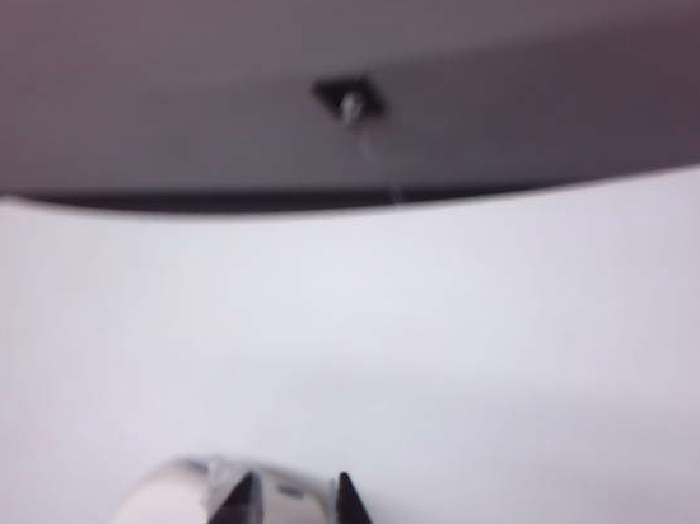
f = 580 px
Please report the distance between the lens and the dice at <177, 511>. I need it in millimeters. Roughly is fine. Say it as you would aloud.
Two hundred sixty-three millimetres

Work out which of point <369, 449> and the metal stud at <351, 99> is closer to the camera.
Point <369, 449>

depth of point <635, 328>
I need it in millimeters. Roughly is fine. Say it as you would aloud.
Two hundred eighty-five millimetres

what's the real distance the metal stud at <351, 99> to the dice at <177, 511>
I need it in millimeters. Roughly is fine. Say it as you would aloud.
Seven hundred five millimetres

